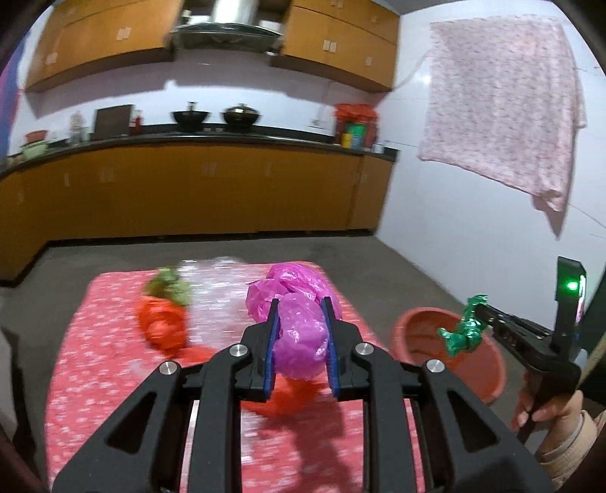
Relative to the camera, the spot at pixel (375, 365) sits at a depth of 69 millimetres.
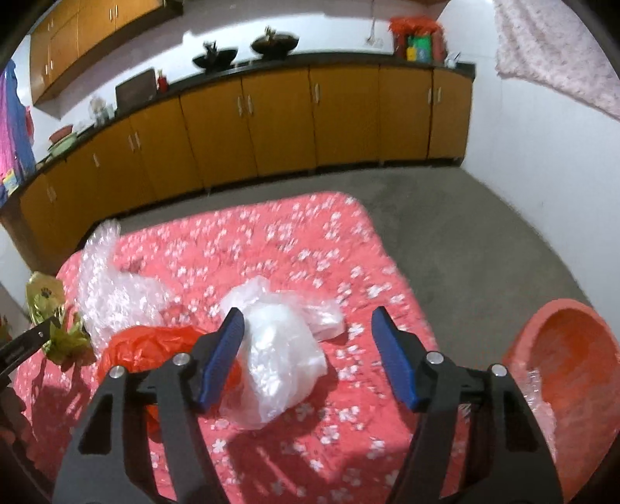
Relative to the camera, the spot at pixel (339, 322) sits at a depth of 155 millimetres.
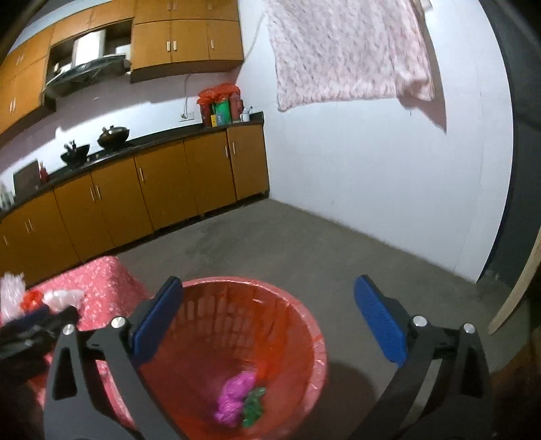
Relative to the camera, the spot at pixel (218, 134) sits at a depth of 1604 millimetres.
